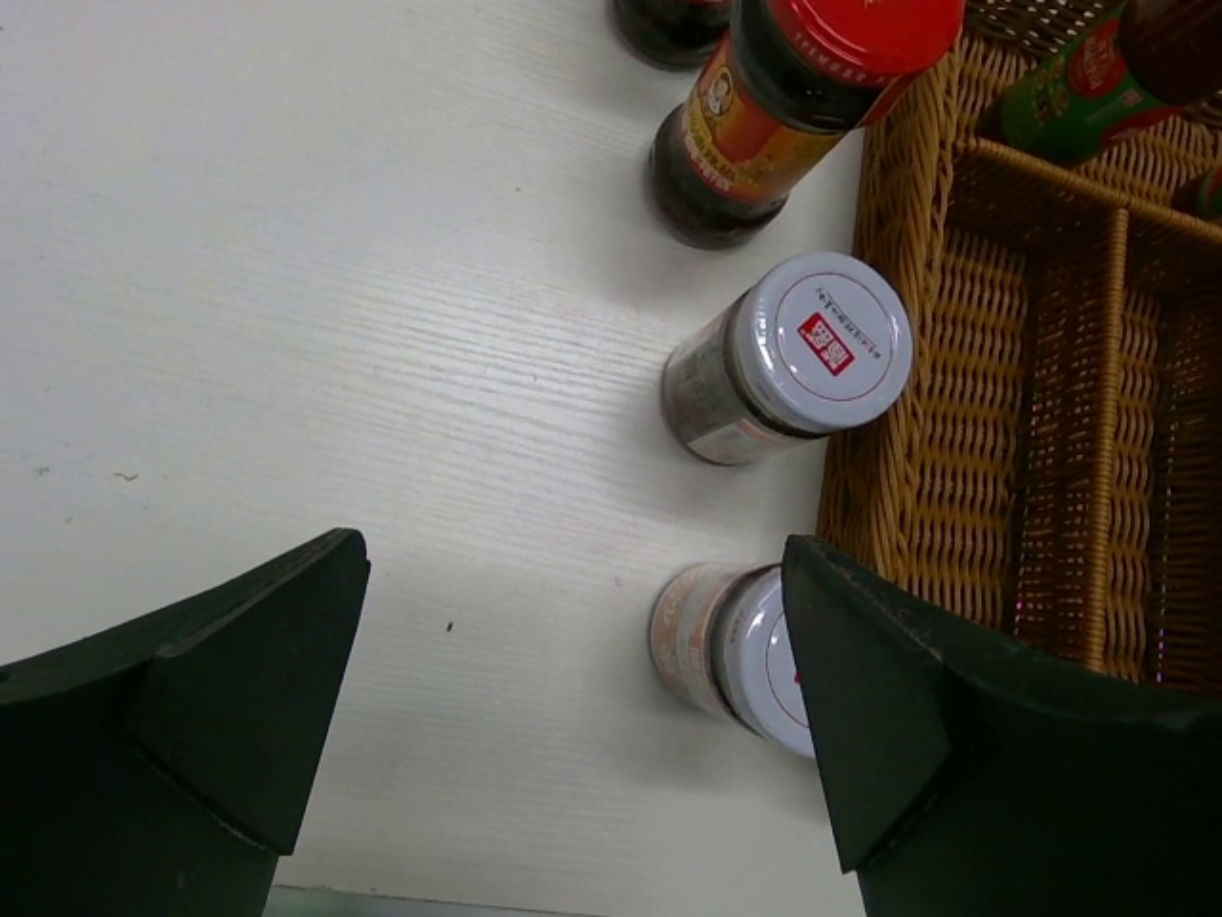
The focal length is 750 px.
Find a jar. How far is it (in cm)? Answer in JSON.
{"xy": [804, 362], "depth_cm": 24.5}
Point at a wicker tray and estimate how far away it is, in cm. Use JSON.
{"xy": [1037, 488], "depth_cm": 34.7}
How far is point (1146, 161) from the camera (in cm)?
40.9
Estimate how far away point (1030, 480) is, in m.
0.352
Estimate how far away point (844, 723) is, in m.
0.111
